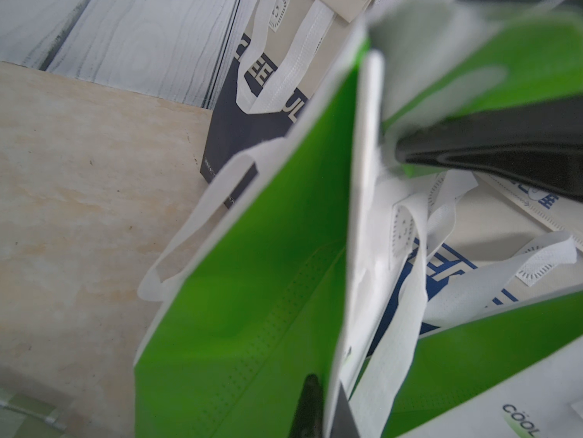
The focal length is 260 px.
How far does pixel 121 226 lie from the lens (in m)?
0.292

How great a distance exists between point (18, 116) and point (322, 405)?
17.22 inches

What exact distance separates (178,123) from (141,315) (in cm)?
30.2

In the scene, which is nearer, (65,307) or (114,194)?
(65,307)

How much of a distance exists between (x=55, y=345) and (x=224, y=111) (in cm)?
24.8

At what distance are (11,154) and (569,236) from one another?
1.623ft

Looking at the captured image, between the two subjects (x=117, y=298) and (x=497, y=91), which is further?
(x=117, y=298)

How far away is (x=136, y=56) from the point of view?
1.442 ft

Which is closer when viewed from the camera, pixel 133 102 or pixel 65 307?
pixel 65 307

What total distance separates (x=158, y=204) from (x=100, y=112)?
166mm

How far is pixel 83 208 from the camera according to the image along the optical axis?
0.947ft

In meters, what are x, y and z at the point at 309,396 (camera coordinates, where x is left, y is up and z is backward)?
(-0.006, -0.050, -0.075)

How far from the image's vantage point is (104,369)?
0.690ft

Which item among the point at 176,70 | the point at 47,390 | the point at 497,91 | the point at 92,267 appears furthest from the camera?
the point at 176,70

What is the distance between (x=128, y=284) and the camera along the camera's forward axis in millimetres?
257

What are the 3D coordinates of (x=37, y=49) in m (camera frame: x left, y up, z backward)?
(0.329, 0.206, -0.391)

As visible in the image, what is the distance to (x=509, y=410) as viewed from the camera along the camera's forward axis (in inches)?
4.10

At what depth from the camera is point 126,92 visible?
1.449 feet

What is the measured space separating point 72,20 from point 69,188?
240 millimetres

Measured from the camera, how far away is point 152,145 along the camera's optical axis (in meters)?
0.387

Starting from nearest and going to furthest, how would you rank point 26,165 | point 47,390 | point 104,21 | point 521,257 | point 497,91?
point 497,91 → point 521,257 → point 47,390 → point 26,165 → point 104,21

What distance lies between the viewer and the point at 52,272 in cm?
24.0

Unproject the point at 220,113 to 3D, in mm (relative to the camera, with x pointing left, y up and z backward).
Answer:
(78, 112, -316)
